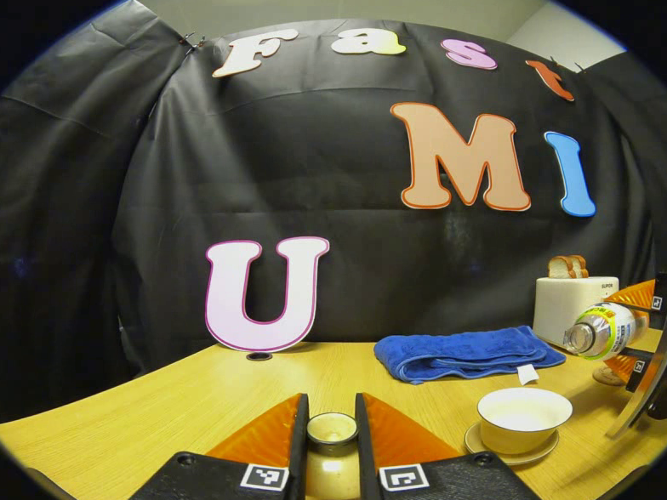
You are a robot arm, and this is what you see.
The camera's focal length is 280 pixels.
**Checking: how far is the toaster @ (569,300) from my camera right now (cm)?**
37.6 cm from the camera.

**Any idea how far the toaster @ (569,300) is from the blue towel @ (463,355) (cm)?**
That's roughly 26.0 cm.

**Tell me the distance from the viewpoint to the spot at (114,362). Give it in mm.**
About 551 mm from the camera.

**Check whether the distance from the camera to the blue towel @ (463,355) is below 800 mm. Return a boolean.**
true

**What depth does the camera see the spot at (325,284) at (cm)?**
61.4 cm, roughly.

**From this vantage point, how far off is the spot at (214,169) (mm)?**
649 mm.

